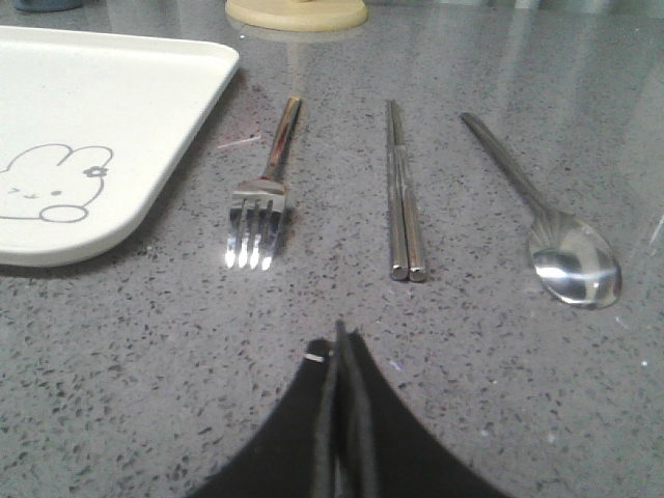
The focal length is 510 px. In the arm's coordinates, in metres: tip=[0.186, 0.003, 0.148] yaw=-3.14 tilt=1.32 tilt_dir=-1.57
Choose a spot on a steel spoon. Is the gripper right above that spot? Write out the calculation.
Steel spoon: at (575, 264)
Where the gripper would land: (341, 476)
Offset right in the picture ~ 0.101 m
Offset up in the picture ~ 0.097 m
Picture right, in the arm's axes = (cos(yaw), sin(yaw)) = (cos(-3.14), sin(-3.14)) = (-1.000, -0.002)
Picture up, in the arm's axes = (-sin(yaw), cos(yaw)) = (0.002, -1.000)
Move = offset right * picture right + offset up * picture up = 0.101 * (-1.000, -0.002) + 0.097 * (0.002, -1.000) = (-0.101, -0.097) m
New position = tip + move = (0.186, 0.003) + (-0.101, -0.097) = (0.085, -0.094) m
Length of the move = sqrt((-0.101)**2 + (-0.097)**2) = 0.140 m
Lined up (within 0.02 m)? 0.140 >= 0.02, so no
